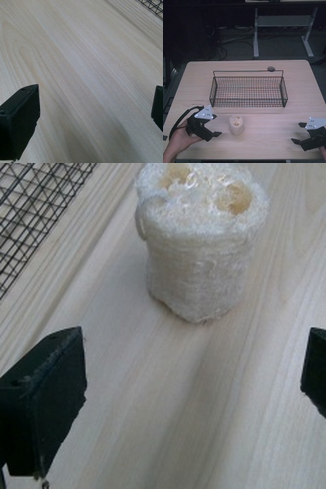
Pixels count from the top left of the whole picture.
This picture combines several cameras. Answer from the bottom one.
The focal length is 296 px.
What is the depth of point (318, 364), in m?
0.089
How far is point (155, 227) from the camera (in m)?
0.121
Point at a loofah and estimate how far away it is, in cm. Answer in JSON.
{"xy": [200, 238], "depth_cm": 12.0}
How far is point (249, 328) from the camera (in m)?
0.192
